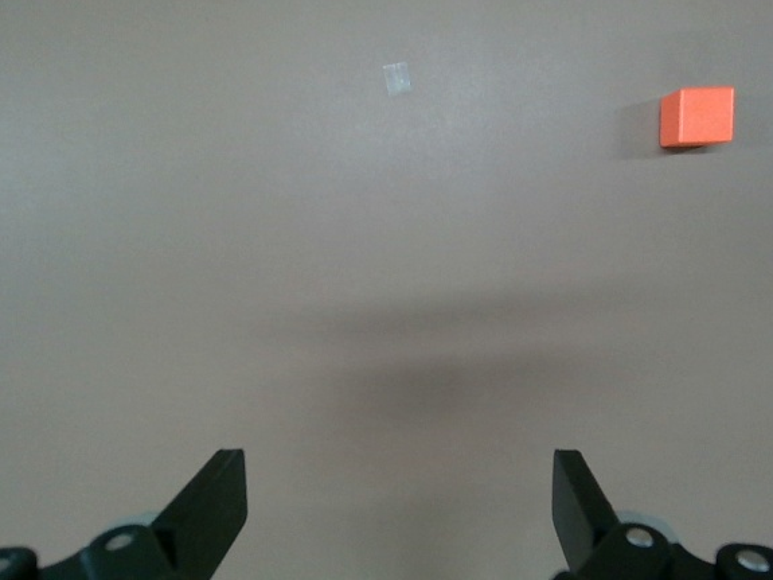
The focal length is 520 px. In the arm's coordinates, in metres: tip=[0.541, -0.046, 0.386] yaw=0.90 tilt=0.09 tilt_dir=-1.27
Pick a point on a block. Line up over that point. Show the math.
Block: at (697, 115)
Spot straight below the gripper: (444, 260)
Gap right in the image ≈ 0.237 m
Gap up in the image ≈ 0.139 m
Image right, in the arm's axes = (cos(yaw), sin(yaw)) = (cos(0.90), sin(0.90)) = (0.622, 0.783)
Image up, in the arm's axes = (-sin(yaw), cos(yaw)) = (-0.783, 0.622)
Move = gap right × image right + gap up × image up = 0.237 × (0.622, 0.783) + 0.139 × (-0.783, 0.622) = (0.039, 0.272) m
Goal = tip + move = (0.541, -0.046) + (0.039, 0.272) = (0.580, 0.226) m
Length of the move = √(0.039² + 0.272²) = 0.275 m
Lined up to begin with (within 0.02 m)? 0.275 ≥ 0.02, so no
